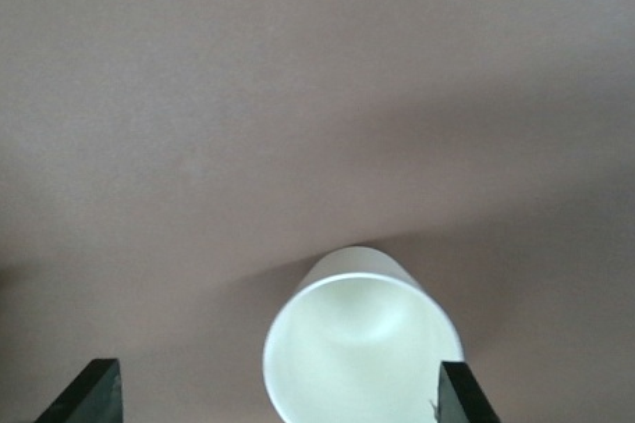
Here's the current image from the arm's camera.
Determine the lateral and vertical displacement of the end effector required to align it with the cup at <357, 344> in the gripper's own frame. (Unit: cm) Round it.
Go 3 cm right and 3 cm down.

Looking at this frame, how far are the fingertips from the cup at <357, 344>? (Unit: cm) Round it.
I'd put it at 13 cm.

